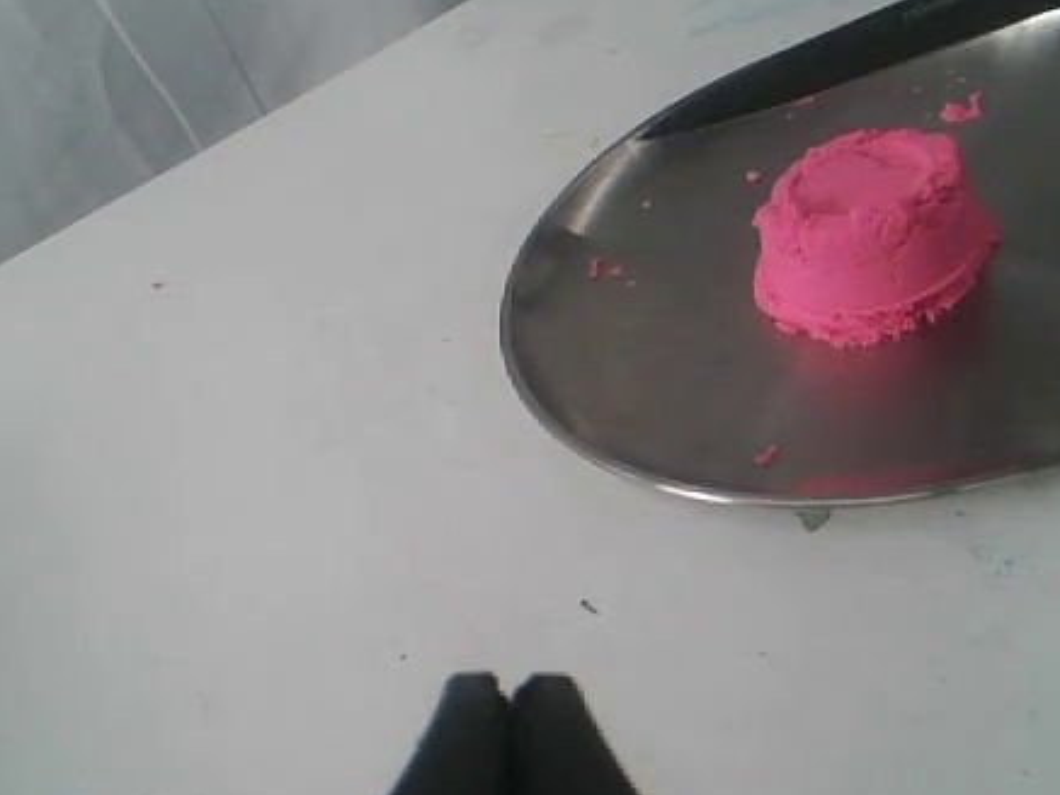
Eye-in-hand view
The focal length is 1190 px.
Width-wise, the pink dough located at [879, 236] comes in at 7 centimeters.
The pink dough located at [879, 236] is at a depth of 35 centimeters.
